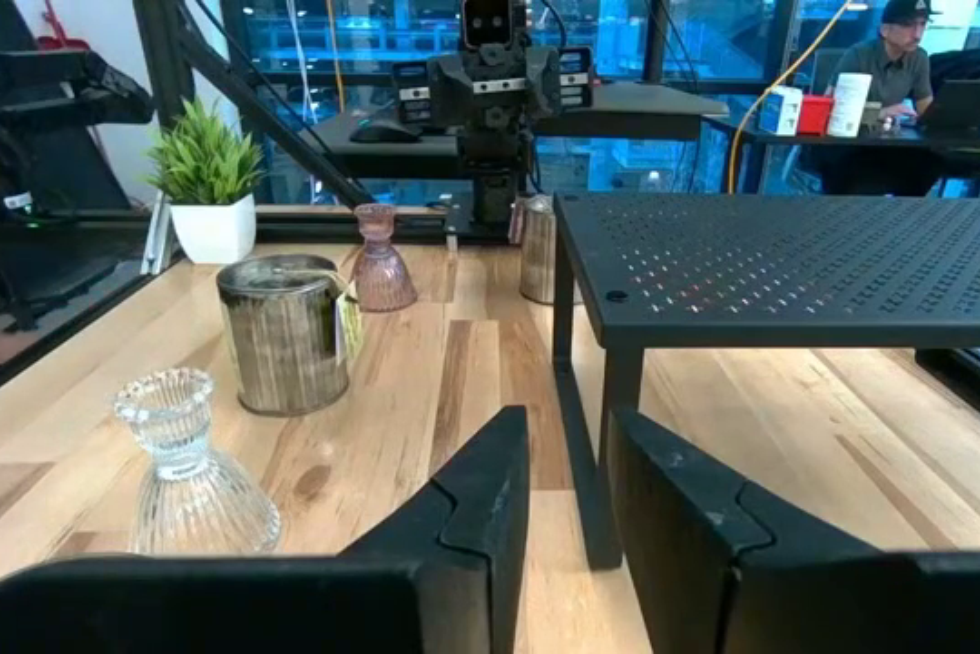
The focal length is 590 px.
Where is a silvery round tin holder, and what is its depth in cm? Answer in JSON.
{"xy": [278, 289], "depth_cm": 36.7}
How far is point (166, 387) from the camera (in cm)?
26.0
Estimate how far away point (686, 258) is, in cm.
29.1
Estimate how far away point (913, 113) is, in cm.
257.6
